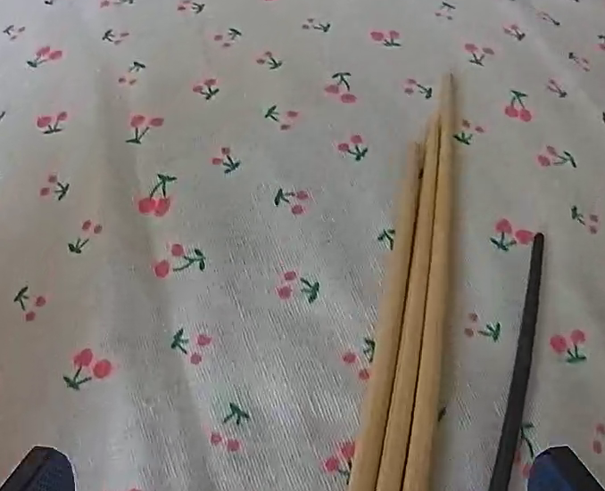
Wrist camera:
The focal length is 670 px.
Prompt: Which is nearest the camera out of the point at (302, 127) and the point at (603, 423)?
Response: point at (603, 423)

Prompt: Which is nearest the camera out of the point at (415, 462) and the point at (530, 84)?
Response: point at (415, 462)

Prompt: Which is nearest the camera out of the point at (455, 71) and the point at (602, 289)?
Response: point at (602, 289)

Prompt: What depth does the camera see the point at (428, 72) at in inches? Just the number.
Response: 8.9

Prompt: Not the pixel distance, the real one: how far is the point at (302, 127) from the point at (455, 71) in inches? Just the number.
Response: 3.0

